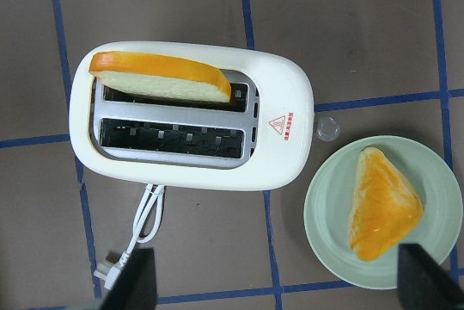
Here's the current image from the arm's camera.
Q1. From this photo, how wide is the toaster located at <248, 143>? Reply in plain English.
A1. The toaster located at <248, 143> is approximately 12.9 cm in width.

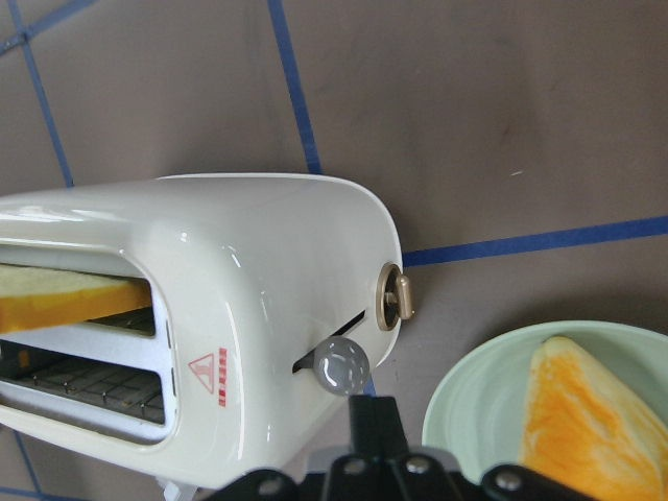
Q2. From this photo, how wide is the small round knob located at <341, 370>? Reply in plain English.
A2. The small round knob located at <341, 370> is approximately 2.2 cm in width.

